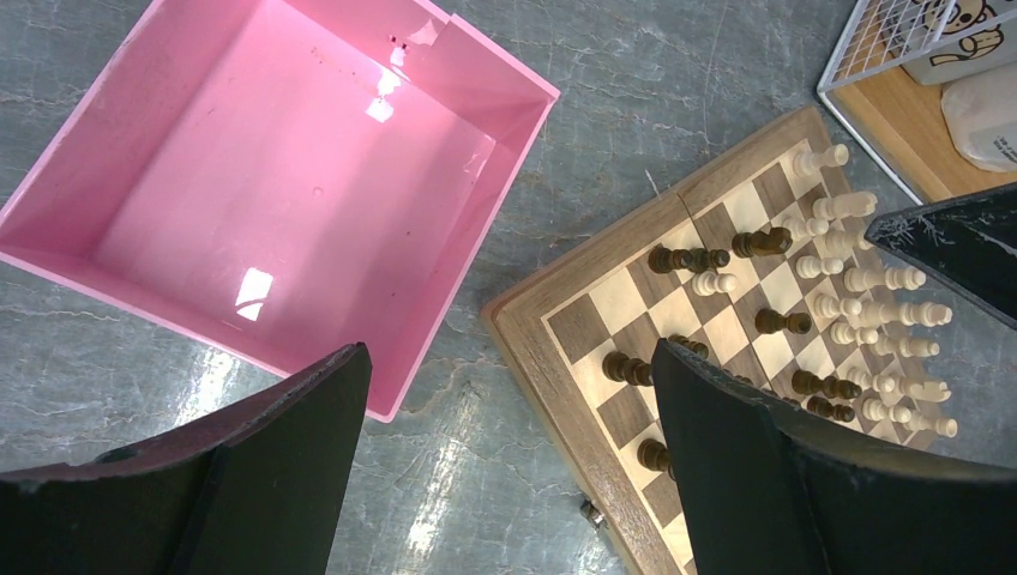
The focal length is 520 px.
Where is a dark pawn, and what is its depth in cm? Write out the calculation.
Pixel: (771, 242)
Endpoints: (731, 245), (792, 239)
Size in pixels = sqrt((792 - 731)^2 + (245 - 239)^2) = 61 px
Real size: about 3.7 cm
Depth = focal length * real size / size in pixels = 520 * 3.7 / 61 = 31.5 cm
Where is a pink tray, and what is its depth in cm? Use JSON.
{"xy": [259, 197], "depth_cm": 25.8}
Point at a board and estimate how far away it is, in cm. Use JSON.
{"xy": [595, 306], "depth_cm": 30.2}
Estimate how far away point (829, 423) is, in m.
0.09
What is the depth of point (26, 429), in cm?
22.7
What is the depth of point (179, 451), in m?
0.07
